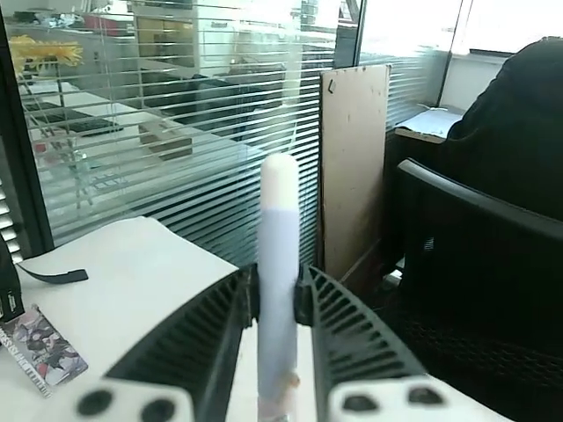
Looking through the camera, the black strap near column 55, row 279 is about 56.6 cm away.
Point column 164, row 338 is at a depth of 9.2 cm.
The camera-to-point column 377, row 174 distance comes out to 131.5 cm.
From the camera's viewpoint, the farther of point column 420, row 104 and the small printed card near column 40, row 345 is point column 420, row 104.
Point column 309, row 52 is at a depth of 103.2 cm.
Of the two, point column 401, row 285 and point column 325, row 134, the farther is point column 325, row 134.
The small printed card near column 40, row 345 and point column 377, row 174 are 107.8 cm apart.
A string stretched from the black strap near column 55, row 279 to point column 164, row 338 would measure 56.8 cm.
